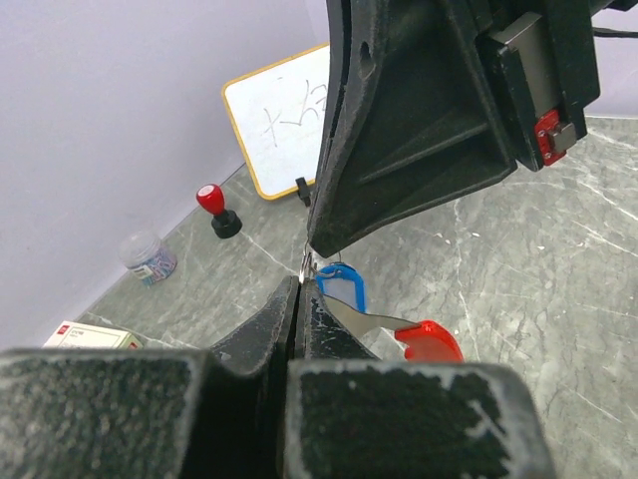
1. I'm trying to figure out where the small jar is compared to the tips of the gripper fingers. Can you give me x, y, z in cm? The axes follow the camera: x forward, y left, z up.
(37.0, 23.2, 0.2)
